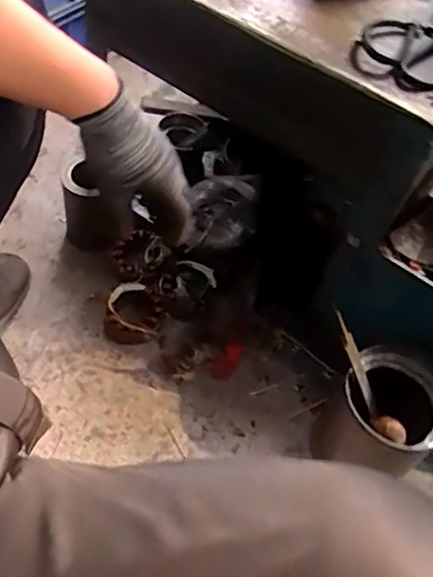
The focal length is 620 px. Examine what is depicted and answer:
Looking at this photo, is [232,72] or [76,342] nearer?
[232,72]

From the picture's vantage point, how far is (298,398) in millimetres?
872

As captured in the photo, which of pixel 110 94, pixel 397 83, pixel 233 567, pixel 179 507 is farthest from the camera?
pixel 397 83

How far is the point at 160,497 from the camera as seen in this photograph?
0.369 metres

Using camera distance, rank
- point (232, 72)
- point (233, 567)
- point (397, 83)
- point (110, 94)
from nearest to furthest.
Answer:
point (233, 567), point (110, 94), point (397, 83), point (232, 72)

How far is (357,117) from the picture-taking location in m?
0.619

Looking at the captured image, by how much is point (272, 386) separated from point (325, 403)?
2.86 inches

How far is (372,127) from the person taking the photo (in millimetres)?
615

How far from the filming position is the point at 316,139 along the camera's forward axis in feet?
2.250

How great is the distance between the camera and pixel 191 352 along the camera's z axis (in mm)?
846

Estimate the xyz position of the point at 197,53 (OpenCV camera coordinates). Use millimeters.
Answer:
(-22, -266, 683)

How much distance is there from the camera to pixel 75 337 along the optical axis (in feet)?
2.869

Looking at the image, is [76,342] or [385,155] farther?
[76,342]

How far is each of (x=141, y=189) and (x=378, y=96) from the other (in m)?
0.238

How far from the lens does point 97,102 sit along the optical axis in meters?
0.513

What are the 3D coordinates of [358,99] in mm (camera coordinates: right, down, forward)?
(136, -183, 598)

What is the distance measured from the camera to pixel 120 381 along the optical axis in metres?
0.860

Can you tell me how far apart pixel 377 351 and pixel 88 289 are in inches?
16.46

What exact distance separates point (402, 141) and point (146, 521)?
0.429 meters

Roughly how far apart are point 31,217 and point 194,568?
77.5 centimetres

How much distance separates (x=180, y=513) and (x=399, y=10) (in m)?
0.571

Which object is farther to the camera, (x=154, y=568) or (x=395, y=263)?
(x=395, y=263)

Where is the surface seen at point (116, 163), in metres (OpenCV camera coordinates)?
(-0.090, -0.112, 0.544)
